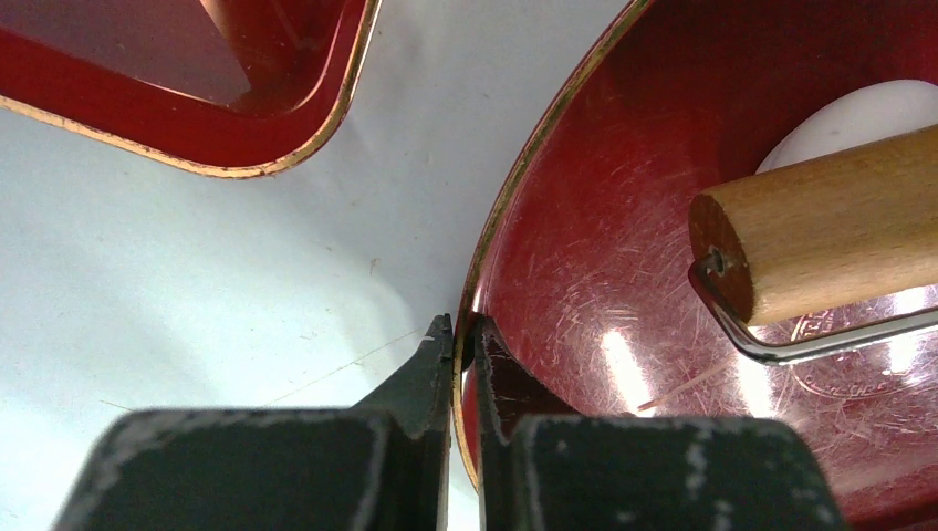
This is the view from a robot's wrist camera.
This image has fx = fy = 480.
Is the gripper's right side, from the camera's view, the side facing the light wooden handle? yes
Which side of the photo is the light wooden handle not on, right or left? left
